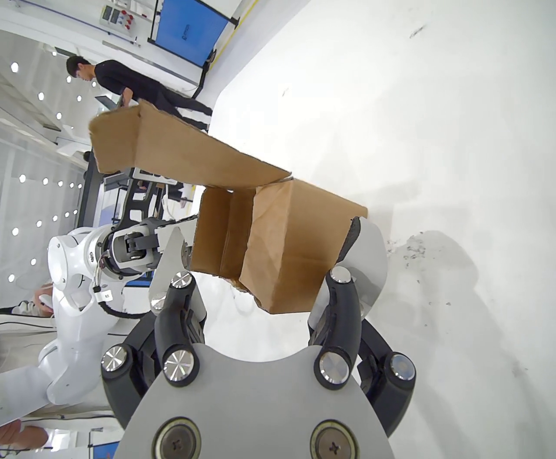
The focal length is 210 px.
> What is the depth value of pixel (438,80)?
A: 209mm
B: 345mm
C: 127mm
C
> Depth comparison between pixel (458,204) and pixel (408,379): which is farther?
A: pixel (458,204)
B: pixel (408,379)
A
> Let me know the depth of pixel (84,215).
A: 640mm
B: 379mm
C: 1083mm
C
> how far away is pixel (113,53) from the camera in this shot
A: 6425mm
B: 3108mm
B
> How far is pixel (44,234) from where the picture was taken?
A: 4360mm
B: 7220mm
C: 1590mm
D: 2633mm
A
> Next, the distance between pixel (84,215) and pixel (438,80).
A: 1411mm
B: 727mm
A
